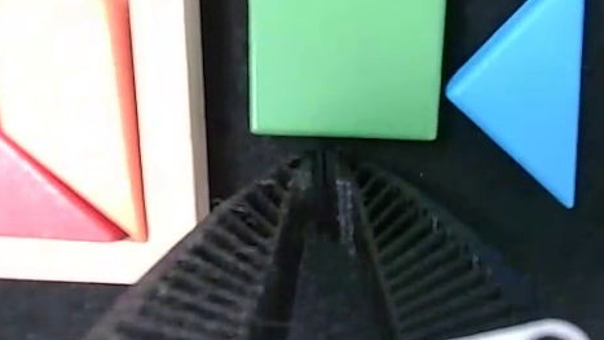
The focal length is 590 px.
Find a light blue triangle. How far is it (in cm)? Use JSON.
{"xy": [528, 82], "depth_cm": 11.2}
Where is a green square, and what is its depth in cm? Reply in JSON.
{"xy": [343, 40], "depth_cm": 11.1}
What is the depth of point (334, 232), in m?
0.129
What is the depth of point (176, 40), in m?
0.113
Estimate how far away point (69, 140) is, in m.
0.115
